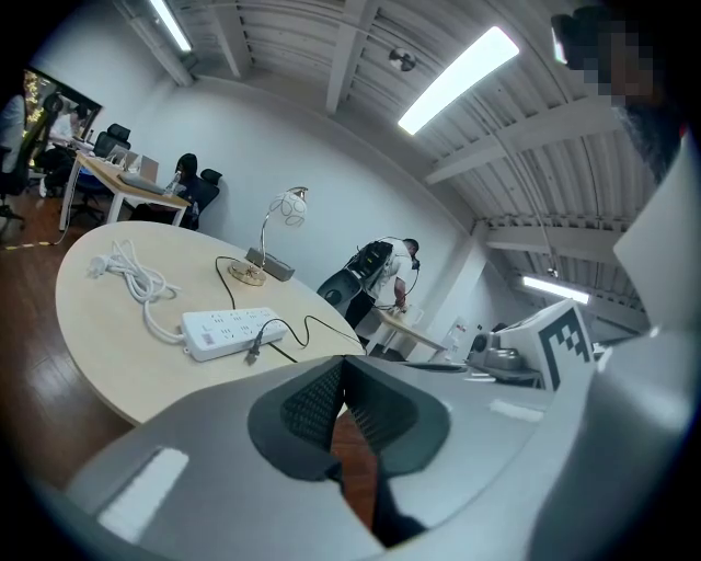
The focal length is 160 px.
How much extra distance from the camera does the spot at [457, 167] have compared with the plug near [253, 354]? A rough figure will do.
4 feet.

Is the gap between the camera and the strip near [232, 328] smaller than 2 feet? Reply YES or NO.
YES.

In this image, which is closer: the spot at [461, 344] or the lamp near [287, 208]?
The lamp near [287, 208].

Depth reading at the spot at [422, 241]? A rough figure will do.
8 feet.

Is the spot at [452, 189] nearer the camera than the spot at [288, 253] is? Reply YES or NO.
NO.

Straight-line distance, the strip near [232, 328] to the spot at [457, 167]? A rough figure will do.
8 feet.

